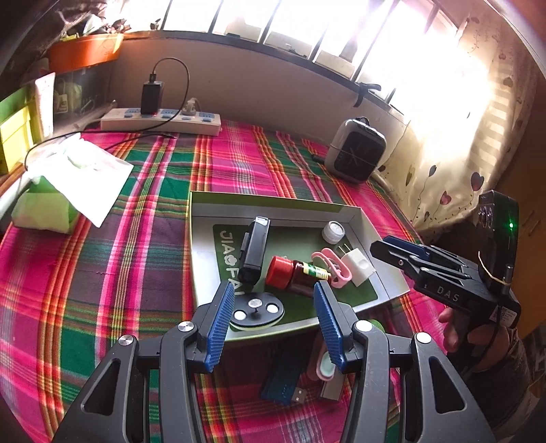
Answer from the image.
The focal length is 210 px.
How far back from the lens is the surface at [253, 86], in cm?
Close to 45.7 cm.
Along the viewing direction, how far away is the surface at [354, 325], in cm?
Approximately 7.8 cm.
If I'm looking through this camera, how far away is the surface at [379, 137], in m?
The surface at [379, 137] sits about 0.379 m away.
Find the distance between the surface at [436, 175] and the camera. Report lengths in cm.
Roughly 50.8 cm from the viewpoint.
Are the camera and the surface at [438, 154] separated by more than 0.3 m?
Yes
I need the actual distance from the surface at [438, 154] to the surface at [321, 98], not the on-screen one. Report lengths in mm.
About 418 mm, straight-line.
